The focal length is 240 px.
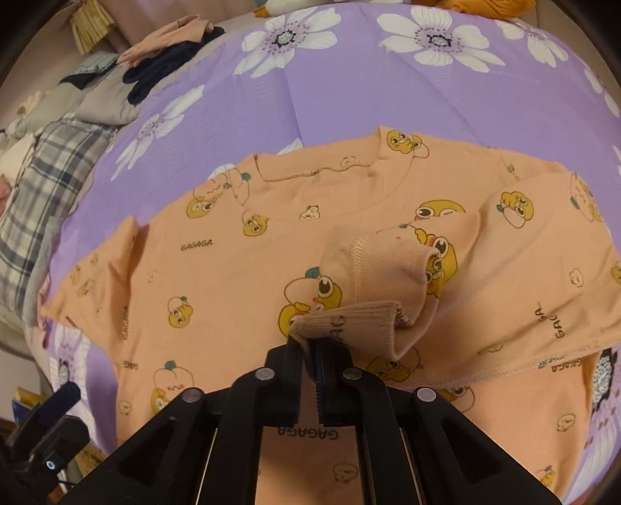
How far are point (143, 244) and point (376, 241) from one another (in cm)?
22.1

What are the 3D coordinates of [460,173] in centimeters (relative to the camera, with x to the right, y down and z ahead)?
(10.5, -6.5, 13.3)

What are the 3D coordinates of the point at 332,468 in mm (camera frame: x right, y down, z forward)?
(11, 101, 89)

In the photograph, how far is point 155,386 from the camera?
0.428 feet

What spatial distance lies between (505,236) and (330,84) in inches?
9.90

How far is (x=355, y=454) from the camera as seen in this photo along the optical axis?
0.090m

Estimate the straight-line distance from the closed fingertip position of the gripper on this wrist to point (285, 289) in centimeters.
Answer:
2.9

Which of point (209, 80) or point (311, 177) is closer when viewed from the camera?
point (311, 177)

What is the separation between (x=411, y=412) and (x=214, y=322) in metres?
0.122

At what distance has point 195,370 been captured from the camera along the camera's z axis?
129 mm

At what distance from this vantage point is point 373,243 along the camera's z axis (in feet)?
0.339

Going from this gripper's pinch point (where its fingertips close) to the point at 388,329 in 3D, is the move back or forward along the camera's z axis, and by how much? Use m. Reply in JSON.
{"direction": "back", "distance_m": 0.045}

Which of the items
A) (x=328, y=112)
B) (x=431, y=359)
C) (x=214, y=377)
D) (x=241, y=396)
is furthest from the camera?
(x=328, y=112)

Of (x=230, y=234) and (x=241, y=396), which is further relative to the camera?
(x=230, y=234)

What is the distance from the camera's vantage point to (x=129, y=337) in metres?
0.156

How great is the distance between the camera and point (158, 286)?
0.554 feet

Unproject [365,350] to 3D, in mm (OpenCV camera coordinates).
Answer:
(23, 35, 94)

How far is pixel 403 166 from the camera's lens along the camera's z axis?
0.479 feet

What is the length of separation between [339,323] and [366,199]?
86 mm

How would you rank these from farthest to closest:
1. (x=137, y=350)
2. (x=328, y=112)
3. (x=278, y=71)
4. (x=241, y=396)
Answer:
(x=278, y=71) > (x=328, y=112) > (x=137, y=350) > (x=241, y=396)

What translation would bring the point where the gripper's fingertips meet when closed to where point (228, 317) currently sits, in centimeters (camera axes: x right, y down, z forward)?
(-5.1, -0.6, 1.0)

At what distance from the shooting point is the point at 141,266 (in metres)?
0.188

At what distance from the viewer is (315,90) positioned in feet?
0.746

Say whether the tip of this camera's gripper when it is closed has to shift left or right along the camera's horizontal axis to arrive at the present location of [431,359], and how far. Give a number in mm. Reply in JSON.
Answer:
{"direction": "right", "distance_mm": 58}

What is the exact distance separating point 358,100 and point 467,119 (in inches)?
4.34

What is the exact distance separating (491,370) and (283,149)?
0.714 ft

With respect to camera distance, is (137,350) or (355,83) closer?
(137,350)
